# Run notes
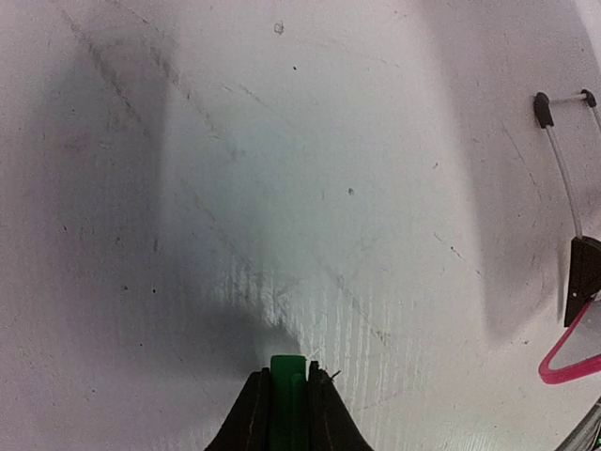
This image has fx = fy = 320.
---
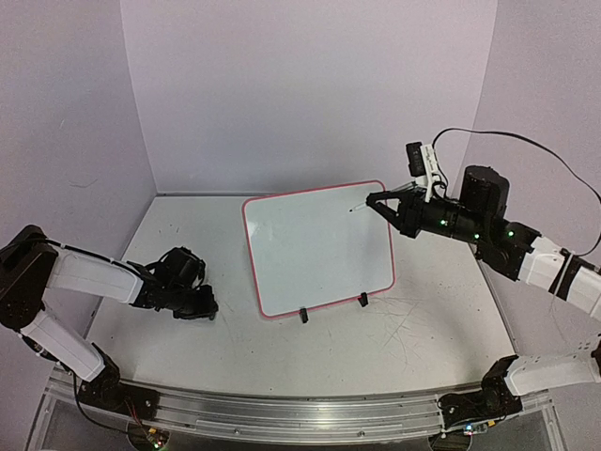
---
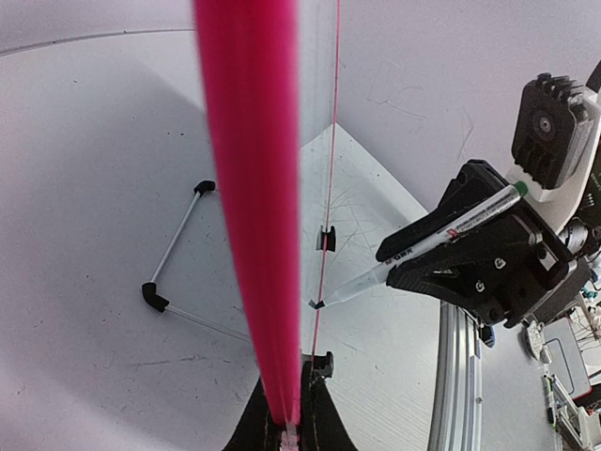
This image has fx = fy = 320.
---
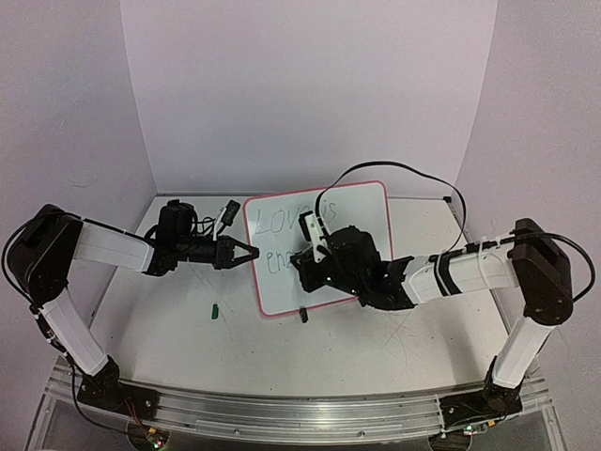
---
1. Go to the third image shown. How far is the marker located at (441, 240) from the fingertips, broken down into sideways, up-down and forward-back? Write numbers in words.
Seventy-four millimetres right, fourteen millimetres up, sixty-eight millimetres forward
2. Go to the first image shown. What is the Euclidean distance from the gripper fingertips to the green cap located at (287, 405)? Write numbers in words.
Twenty-two millimetres
